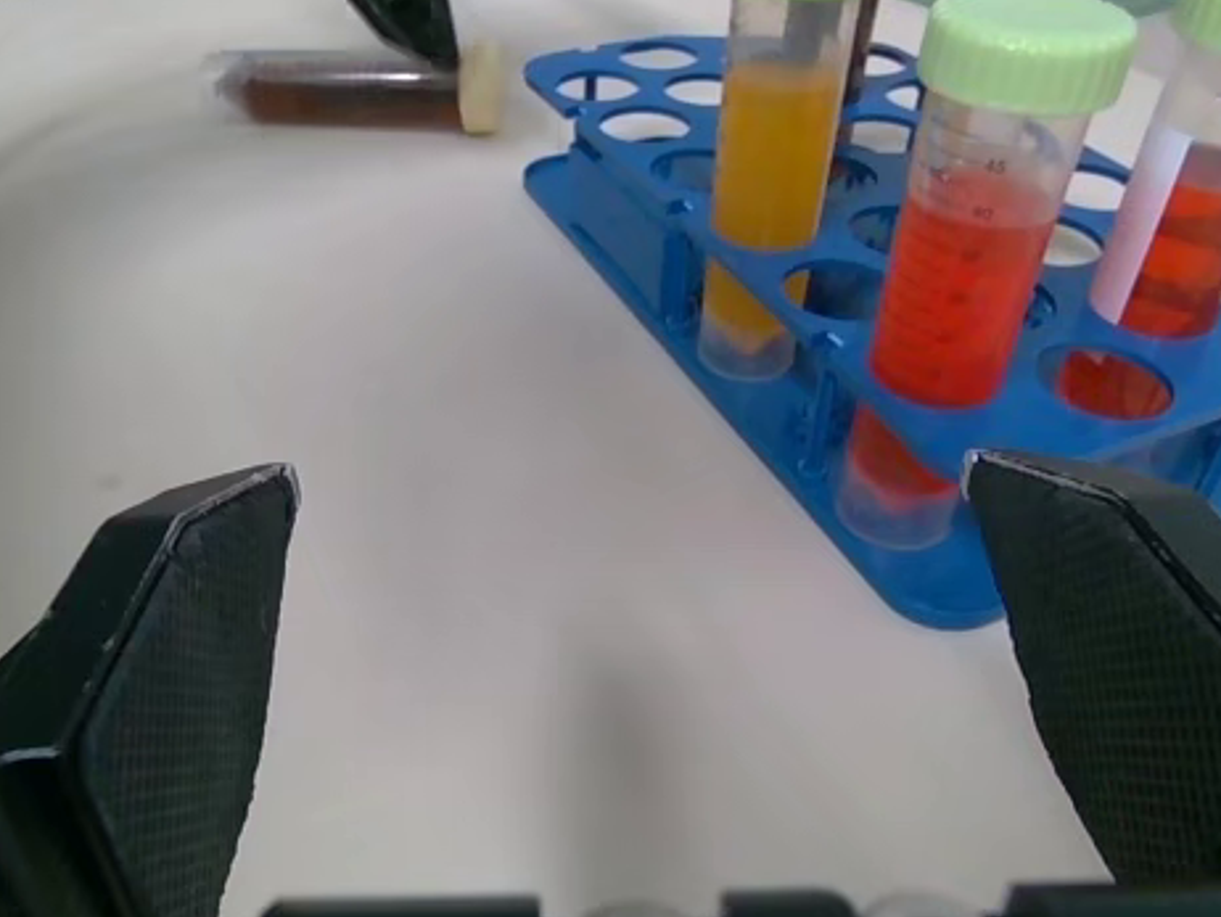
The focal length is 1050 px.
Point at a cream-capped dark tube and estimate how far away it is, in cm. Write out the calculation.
Location: (284, 88)
Endpoints: (218, 89), (503, 89)
Apparent span = 503 − 218 = 285 px
Real span ≈ 11.1 cm
Distance = focal length × real span ÷ apparent span = 1050 × 11.1 ÷ 285 = 40.9 cm
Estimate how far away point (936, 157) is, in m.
0.184
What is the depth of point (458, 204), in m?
0.363
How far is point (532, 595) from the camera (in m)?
0.227
